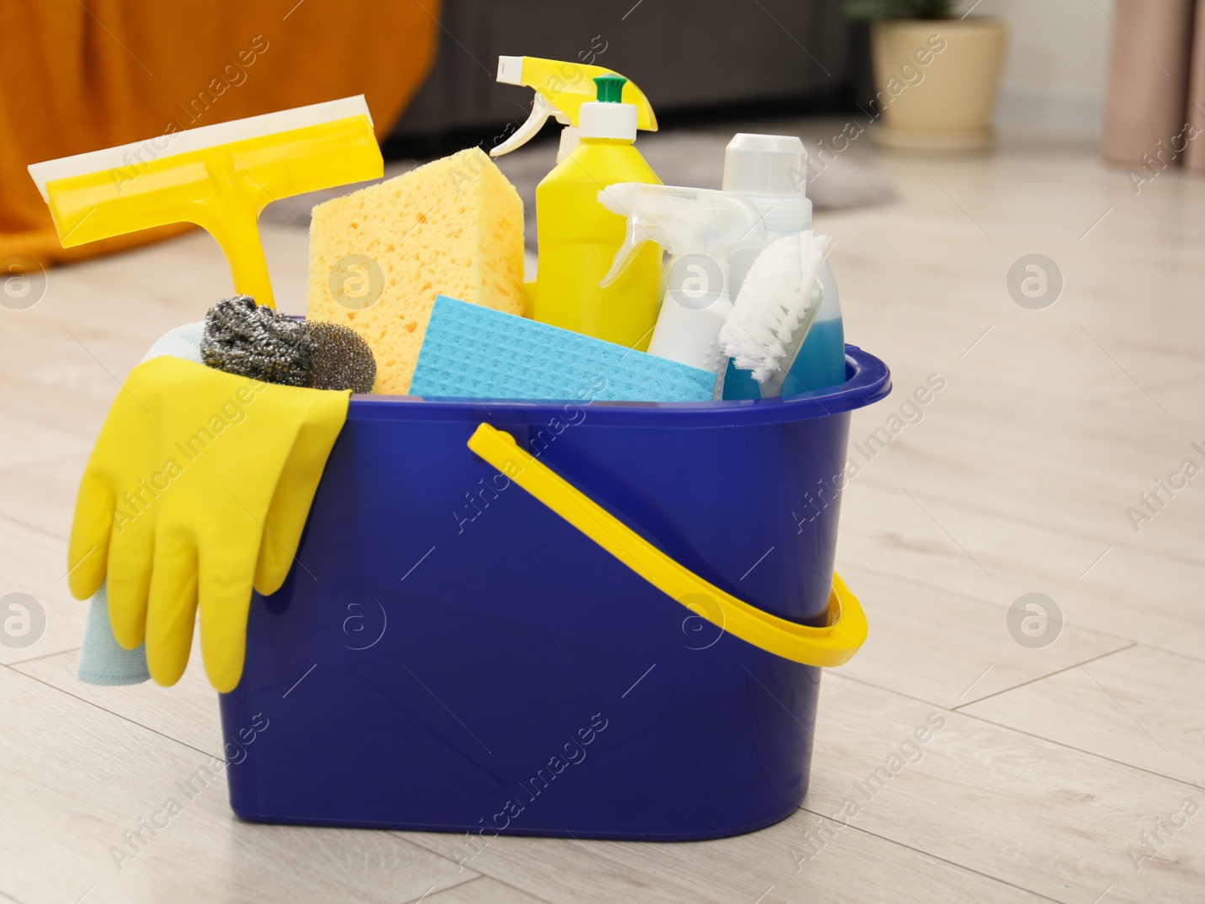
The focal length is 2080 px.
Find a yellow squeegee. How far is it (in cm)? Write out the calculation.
Location: (213, 179)
Opposite edges: (52, 209), (378, 149)
Size in the image = √((378 − 52)² + (209 − 149)²) = 331 px
Real size ≈ 19.6 cm
Distance = focal length × real size ÷ size in the image = 2080 × 19.6 ÷ 331 = 123.2 cm
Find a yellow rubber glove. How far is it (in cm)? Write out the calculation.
Location: (197, 506)
Opposite edges: (151, 673), (246, 379)
Size in the image = √((246 − 151)² + (673 − 379)²) = 309 px
Real size ≈ 16.6 cm
Distance = focal length × real size ÷ size in the image = 2080 × 16.6 ÷ 309 = 111.7 cm
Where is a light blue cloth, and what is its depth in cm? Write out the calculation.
Location: (97, 623)
Opposite edges: (100, 684), (185, 325)
Size in the image = √((185 − 100)² + (684 − 325)²) = 369 px
Real size ≈ 21.2 cm
Distance = focal length × real size ÷ size in the image = 2080 × 21.2 ÷ 369 = 119.5 cm
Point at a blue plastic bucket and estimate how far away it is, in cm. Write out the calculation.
Location: (546, 623)
Opposite edges: (226, 725), (834, 530)
Size in the image = √((834 − 226)² + (725 − 530)²) = 639 px
Real size ≈ 35.6 cm
Distance = focal length × real size ÷ size in the image = 2080 × 35.6 ÷ 639 = 115.9 cm
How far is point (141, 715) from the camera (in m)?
1.322
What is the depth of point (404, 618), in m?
1.154
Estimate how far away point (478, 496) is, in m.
1.125
